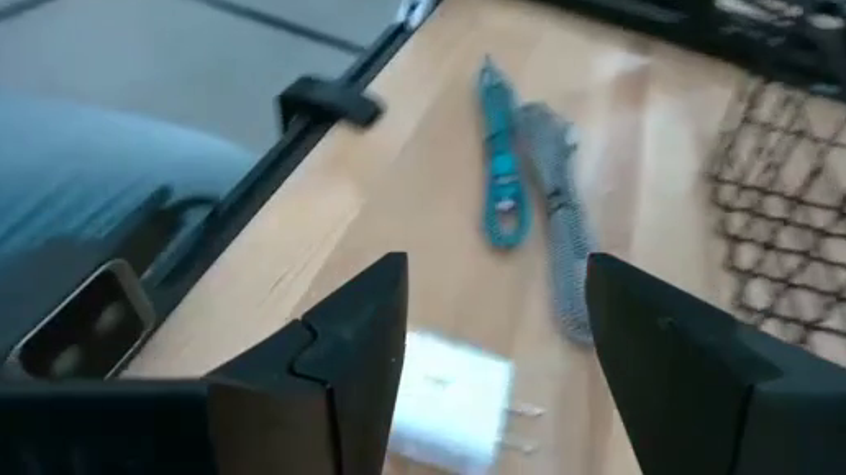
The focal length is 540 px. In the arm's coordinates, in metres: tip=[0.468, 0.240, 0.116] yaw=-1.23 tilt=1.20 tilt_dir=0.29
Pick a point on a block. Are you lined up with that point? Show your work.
Block: at (451, 397)
Where the gripper would land if it went straight down: (440, 458)
Offset right in the image ≈ 0.003 m
Offset up in the image ≈ 0.018 m
Image right, in the arm's axes = (cos(yaw), sin(yaw)) = (cos(-1.23), sin(-1.23)) = (0.334, -0.942)
Image up, in the arm's axes = (-sin(yaw), cos(yaw)) = (0.942, 0.334)
Move = offset right × image right + offset up × image up = 0.003 × (0.334, -0.942) + 0.018 × (0.942, 0.334) = (0.018, 0.003) m
Target = tip + move = (0.468, 0.240) + (0.018, 0.003) = (0.486, 0.243) m
Distance to move = √(0.018² + 0.003²) = 0.018 m
Lined up (within 0.02 m)? 0.018 < 0.02, so yes
